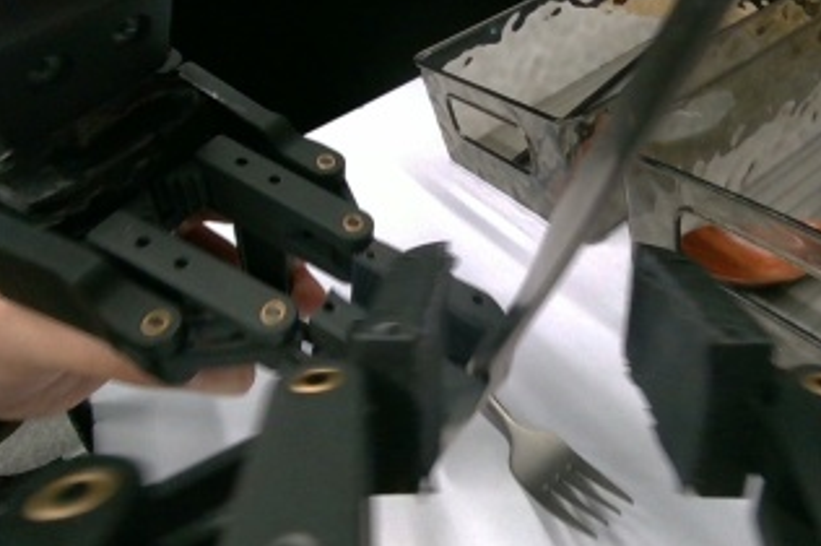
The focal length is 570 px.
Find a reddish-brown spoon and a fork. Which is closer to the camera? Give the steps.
Reddish-brown spoon: pixel (736, 263), depth: about 24.4 cm
Fork: pixel (565, 484), depth: about 21.0 cm
Comparison: 21.0 < 24.4
Answer: fork
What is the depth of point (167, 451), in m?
0.272
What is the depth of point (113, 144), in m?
0.140
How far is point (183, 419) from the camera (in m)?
0.285
